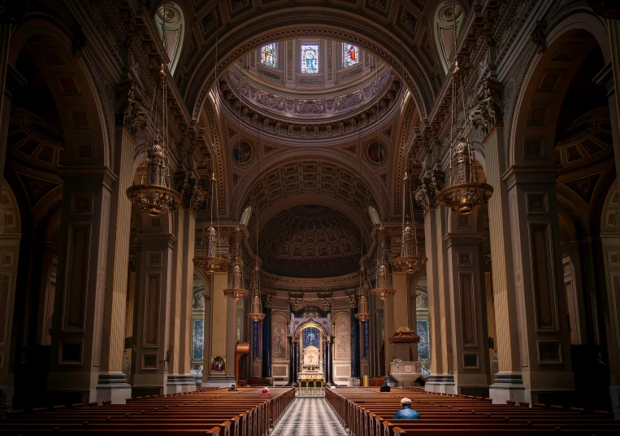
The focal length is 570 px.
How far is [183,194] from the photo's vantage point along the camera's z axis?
1487cm

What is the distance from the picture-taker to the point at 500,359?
9.83 meters

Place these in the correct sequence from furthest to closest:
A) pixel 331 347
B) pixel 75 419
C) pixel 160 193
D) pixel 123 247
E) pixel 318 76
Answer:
pixel 331 347, pixel 318 76, pixel 123 247, pixel 160 193, pixel 75 419

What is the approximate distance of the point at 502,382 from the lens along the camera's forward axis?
371 inches

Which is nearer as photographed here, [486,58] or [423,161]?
[486,58]

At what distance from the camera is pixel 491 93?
1018 centimetres

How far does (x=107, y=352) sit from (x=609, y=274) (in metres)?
12.8

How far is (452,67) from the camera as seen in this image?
34.0 feet

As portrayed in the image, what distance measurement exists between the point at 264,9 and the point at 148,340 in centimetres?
924

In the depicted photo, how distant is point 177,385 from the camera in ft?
44.5

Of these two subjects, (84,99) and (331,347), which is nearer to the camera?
(84,99)

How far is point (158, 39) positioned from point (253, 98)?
507 inches

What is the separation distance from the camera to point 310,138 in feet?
82.2

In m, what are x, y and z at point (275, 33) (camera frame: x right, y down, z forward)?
(-0.99, -5.20, 16.03)

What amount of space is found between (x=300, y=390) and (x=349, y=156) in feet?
40.3

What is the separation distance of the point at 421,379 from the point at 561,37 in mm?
15671

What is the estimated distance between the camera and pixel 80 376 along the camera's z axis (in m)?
8.82

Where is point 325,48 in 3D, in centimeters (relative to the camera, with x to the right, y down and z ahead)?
(71, -781, 2617)

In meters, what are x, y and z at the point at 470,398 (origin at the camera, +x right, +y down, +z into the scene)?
(2.75, 3.09, 9.71)

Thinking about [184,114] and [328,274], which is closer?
[184,114]

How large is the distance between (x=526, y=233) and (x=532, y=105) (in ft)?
7.01

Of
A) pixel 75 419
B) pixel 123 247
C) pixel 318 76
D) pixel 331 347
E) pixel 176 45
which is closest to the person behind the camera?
pixel 75 419

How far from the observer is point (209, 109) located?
2059cm
